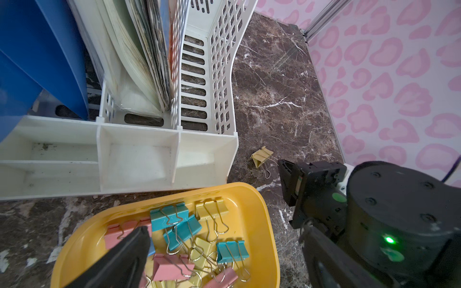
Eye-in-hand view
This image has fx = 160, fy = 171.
Along the gripper's pointing direction, the shallow yellow-orange plastic storage box at column 264, row 214 lies ahead of the fingertips by 11 cm.
Right now, the cream slotted plastic file organiser at column 140, row 159 is 18 cm from the gripper tips.
The left/right gap between the gripper fingers and the shallow yellow-orange plastic storage box at column 264, row 214 measures 6 cm right.
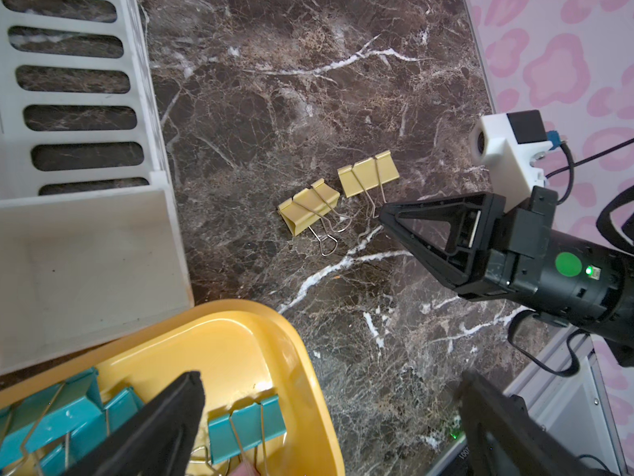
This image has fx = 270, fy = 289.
Along the gripper's pointing direction, the yellow clips at column 308, row 206 lie ahead of the fingertips by 15 cm.
Right now, the organiser at column 69, row 243 is 18 cm from the gripper tips.
The left/right gap between the gripper fingers and the yellow clips at column 308, row 206 measures 2 cm left.
